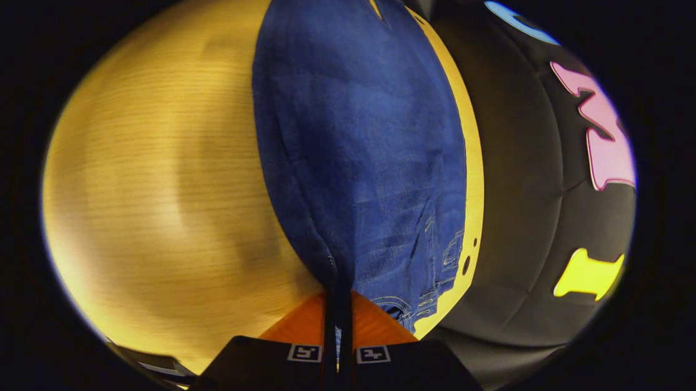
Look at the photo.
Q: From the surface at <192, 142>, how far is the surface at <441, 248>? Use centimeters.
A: 28.1 centimeters or so.
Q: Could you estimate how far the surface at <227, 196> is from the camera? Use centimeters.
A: Looks like 8.6 centimeters.
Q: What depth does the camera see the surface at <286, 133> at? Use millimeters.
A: Maybe 105 millimeters.
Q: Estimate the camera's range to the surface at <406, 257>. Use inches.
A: Estimated at 6.8 inches.
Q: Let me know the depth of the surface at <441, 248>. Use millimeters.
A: About 238 millimeters.
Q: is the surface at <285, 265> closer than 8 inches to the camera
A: yes
